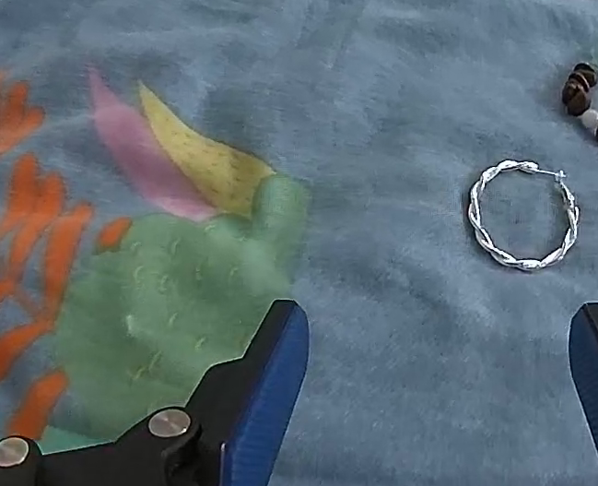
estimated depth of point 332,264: 17.7 centimetres
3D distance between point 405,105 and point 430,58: 2.7 centimetres
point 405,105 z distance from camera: 20.2 centimetres
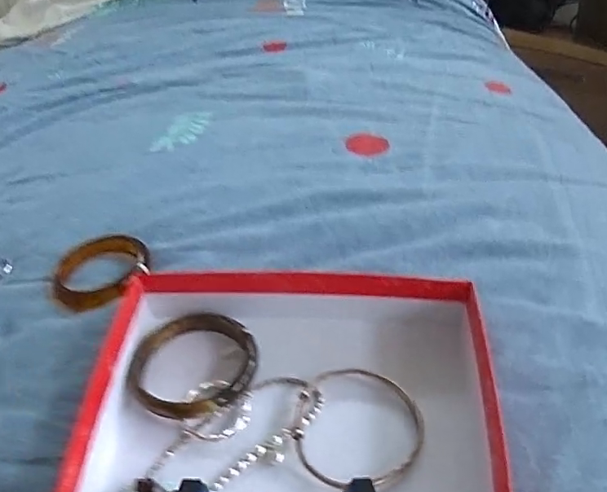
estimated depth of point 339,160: 46.8 centimetres
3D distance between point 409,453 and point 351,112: 41.9 centimetres
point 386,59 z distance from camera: 72.8 centimetres
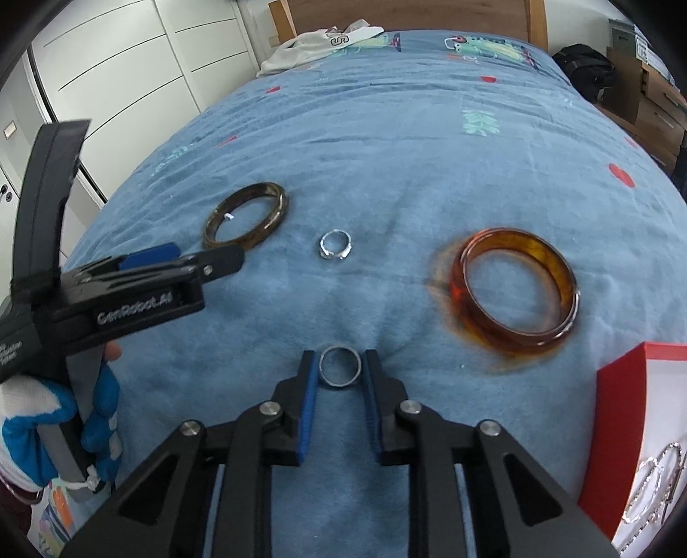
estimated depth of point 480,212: 14.6 centimetres
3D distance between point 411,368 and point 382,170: 15.0 centimetres
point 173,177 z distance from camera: 30.4 centimetres
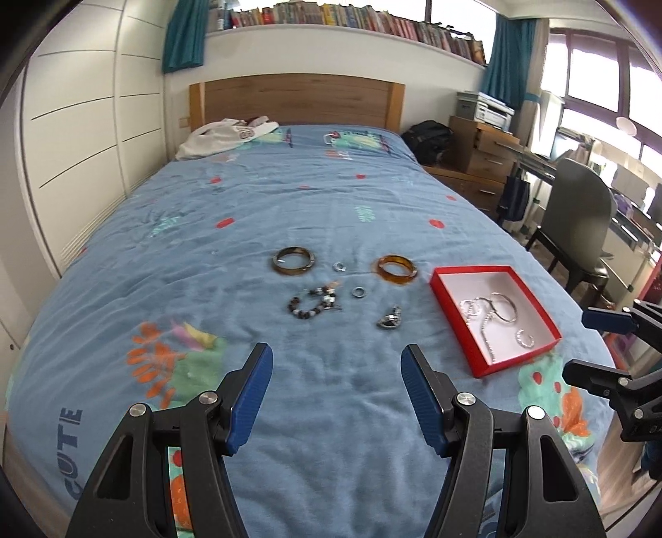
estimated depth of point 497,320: 38.9 centimetres
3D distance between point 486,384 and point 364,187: 69.3 centimetres
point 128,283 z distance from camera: 37.3 centimetres
